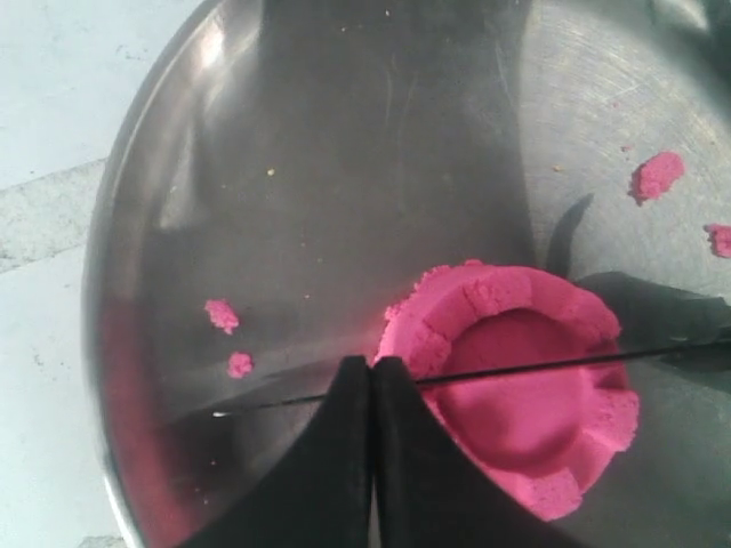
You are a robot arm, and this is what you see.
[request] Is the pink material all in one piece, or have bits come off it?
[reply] Bits have come off
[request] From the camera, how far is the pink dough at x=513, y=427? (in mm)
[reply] 145 millimetres
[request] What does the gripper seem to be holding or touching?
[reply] A thin dark stick
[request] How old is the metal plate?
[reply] I can't tell the plate's age from the photo.
